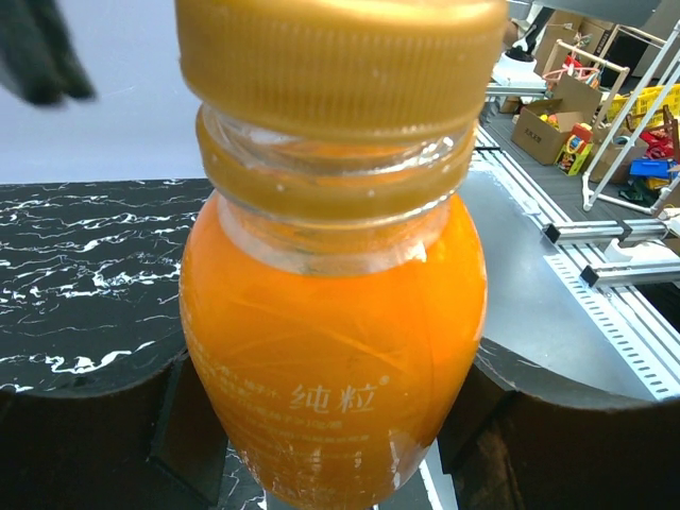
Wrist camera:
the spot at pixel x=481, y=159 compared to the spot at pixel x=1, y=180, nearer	spot at pixel x=1, y=180
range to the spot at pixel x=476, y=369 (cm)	8.9
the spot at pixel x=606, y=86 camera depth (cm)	287.7
